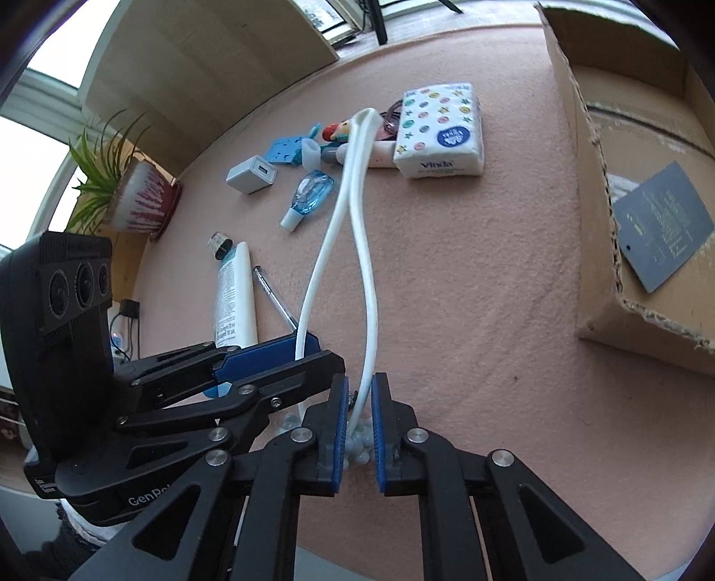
**Question:** what depth is the point at x=252, y=138 at
[inches] No need to be exact. Format: JSON
**Answer:** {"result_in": 13}

**Question:** Distance of the point at x=226, y=134 from the lens? [inches] No need to be exact. Format: JSON
**Answer:** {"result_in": 16}

**Question:** Depth reading at the point at x=220, y=342? [inches] No need to be exact. Format: JSON
**Answer:** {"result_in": 7}

**Question:** The point at x=157, y=132 or the point at x=544, y=149: which one is nearer the camera? Format: JSON
**Answer:** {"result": "point at x=544, y=149"}

**Question:** Based on this photo, what's the distance between the point at x=226, y=134 and the point at x=157, y=132? [inches] No need to be exact. Format: JSON
**Answer:** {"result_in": 8}

**Question:** Find the real distance, not the image one, between the point at x=220, y=342 and the point at x=208, y=385. [inches] No need to be exact. Format: JSON
**Answer:** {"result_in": 3}

